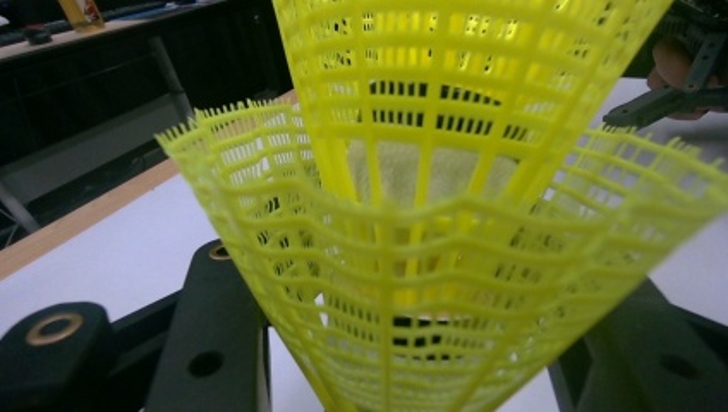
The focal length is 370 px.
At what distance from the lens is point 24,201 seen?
1.36 m

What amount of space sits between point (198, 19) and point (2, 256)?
3.507ft

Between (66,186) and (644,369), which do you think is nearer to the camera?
(644,369)

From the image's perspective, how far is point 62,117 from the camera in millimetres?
1423

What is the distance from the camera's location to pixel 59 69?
137.6 cm

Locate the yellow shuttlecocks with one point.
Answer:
[445,224]

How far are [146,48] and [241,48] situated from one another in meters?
0.72

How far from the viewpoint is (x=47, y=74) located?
1356 millimetres

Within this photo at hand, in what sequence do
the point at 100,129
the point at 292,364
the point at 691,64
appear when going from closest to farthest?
1. the point at 292,364
2. the point at 691,64
3. the point at 100,129

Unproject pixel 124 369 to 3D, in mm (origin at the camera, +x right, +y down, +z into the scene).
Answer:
(-43, 29, 66)

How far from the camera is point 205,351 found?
6.0 cm

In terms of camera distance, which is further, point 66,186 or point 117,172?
point 117,172

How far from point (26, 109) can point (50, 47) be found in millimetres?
622

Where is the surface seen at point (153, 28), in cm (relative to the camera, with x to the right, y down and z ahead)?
(-62.1, -52.7, 109.3)

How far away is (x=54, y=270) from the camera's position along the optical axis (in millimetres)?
310

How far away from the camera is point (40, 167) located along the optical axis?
137.8cm

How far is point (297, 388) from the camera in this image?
197mm

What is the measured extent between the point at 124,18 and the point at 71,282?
130.5 centimetres
